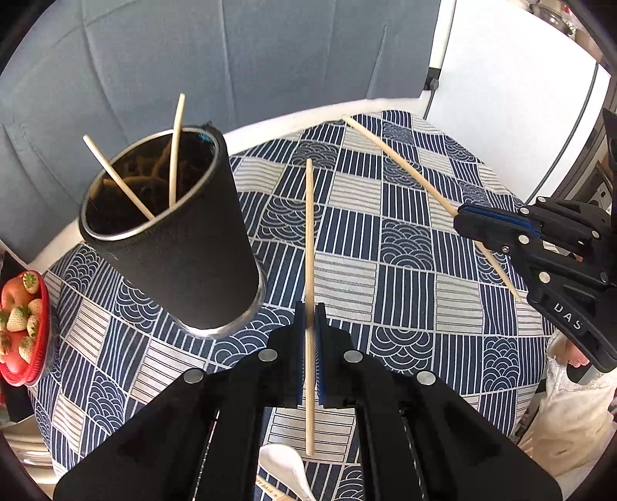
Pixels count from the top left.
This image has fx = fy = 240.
<question>Check if point <355, 284> is closer to camera than point <345, 74>. Return JSON.</question>
<answer>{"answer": true}</answer>
<question>Which one's further back, point <233, 446> or point <321, 378>? Return JSON.</question>
<answer>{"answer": "point <321, 378>"}</answer>
<question>Distance of point <194, 179> from the lens (inches)? Return JSON.</question>
<answer>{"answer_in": 6}</answer>
<question>How far into the scene is point <373, 231>, counting from the camera (inches)? Return JSON.</question>
<answer>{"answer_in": 11}</answer>
